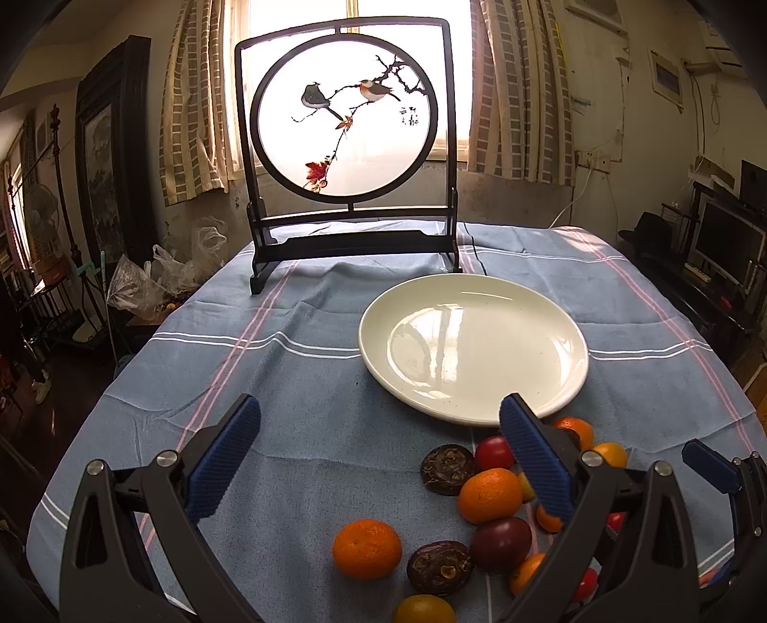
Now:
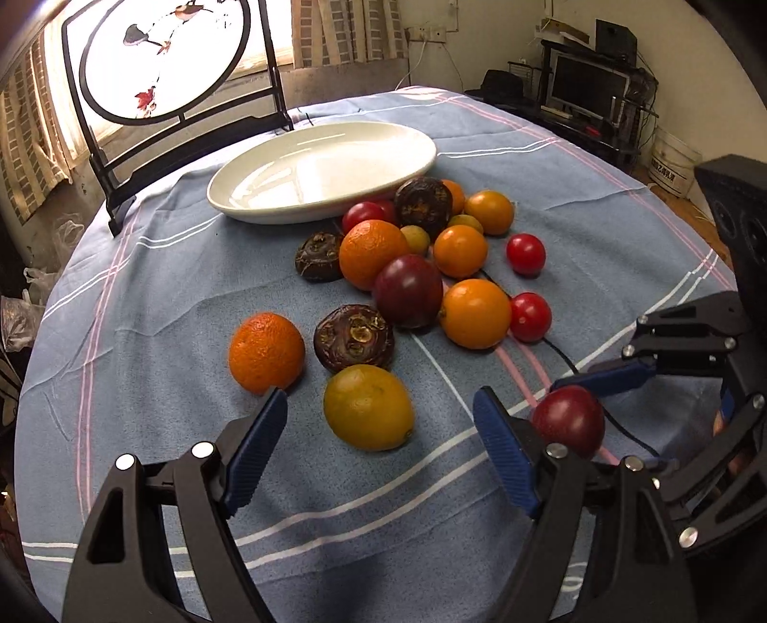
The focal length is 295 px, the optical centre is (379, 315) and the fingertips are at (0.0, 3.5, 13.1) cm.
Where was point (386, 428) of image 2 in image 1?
out of view
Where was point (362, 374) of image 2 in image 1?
[434, 608]
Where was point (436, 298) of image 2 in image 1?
[517, 561]
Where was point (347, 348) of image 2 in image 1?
[432, 577]
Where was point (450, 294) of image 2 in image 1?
[530, 562]
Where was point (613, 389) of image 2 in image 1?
out of view
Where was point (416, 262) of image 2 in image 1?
[518, 529]
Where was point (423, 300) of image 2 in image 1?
[507, 560]
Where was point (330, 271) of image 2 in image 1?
[449, 491]
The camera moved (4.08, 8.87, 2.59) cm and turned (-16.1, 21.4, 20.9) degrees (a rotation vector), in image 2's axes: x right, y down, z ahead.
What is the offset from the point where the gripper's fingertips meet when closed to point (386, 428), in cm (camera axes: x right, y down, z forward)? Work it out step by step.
In image 1: out of view, so can't triangulate
Depth by eye ≈ 11.3 cm
Right of the camera ≈ 0.3 cm
Down from the camera ≈ 4.6 cm
Offset = (right, down, depth) - fingertips = (0.3, 4.6, 11.3) - (0.0, 3.5, 13.1) = (0.3, 1.1, -1.8) cm
Would closing now pinch that exact spot? yes
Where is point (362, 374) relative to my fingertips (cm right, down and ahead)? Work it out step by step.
In image 1: (434, 608)
Lens distortion: too large to triangulate
Depth by eye ≈ 12.3 cm
Right of the camera = (x - centre x) · depth / focal length = (362 - 379) · 12.3 / 295 = -0.7 cm
Down from the camera = (y - centre y) · depth / focal length = (374 - 315) · 12.3 / 295 = 2.5 cm
Offset = (right, down, depth) - fingertips = (-0.7, 2.5, 12.3) - (0.0, 3.5, 13.1) = (-0.7, -1.0, -0.8) cm
Would closing now pinch that exact spot? maybe
